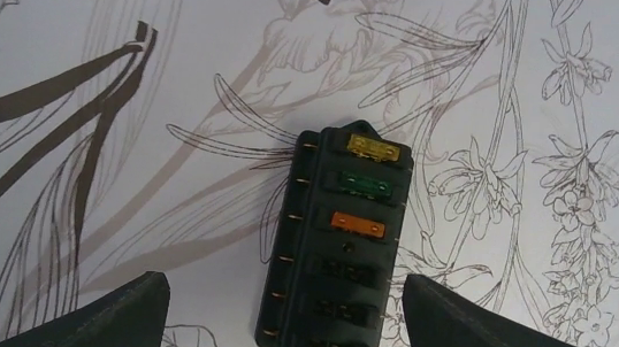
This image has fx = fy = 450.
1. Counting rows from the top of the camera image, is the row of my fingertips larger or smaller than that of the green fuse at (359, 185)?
The row number is larger for the fingertips.
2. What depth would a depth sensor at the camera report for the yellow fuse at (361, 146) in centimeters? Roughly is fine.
Roughly 17 centimeters from the viewpoint.
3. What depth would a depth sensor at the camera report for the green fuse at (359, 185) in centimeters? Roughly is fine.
Roughly 17 centimeters from the viewpoint.
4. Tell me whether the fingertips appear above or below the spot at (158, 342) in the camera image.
In the camera image, the fingertips are above the spot at (158, 342).
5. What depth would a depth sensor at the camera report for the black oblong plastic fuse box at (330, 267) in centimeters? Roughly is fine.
Roughly 17 centimeters from the viewpoint.
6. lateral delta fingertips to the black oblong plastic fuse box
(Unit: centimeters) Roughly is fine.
2 centimeters right.
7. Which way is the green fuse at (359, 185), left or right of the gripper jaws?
right
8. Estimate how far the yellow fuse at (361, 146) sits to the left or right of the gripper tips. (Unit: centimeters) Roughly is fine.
Estimate: 3 centimeters right.
